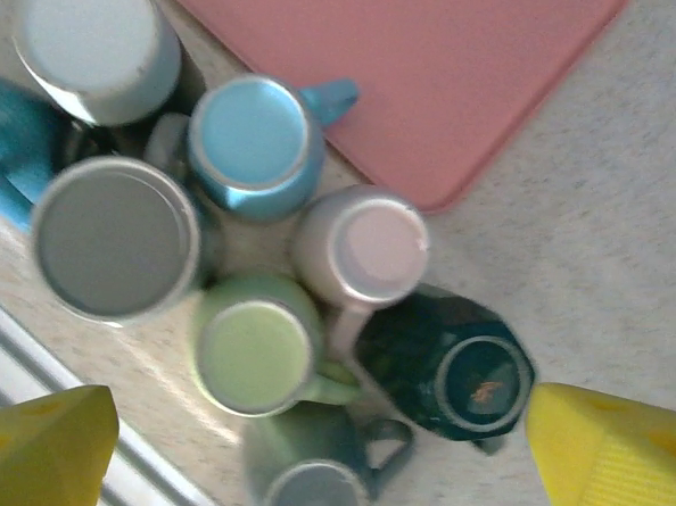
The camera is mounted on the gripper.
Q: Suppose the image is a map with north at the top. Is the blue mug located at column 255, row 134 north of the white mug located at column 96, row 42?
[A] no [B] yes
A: A
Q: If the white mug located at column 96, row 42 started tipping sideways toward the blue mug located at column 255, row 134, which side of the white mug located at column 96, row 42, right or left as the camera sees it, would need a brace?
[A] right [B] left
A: A
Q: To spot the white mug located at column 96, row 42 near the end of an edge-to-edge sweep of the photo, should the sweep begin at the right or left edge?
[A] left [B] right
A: B
